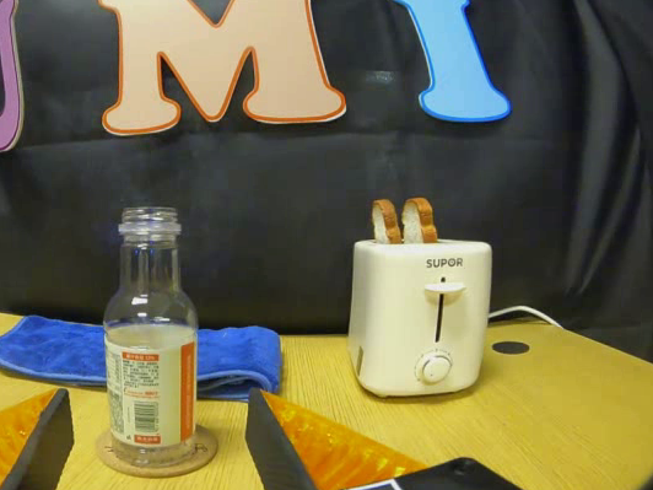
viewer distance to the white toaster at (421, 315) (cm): 35
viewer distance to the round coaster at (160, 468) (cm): 22
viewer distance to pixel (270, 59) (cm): 52
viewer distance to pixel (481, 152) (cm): 58
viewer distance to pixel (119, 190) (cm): 52
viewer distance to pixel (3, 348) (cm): 31
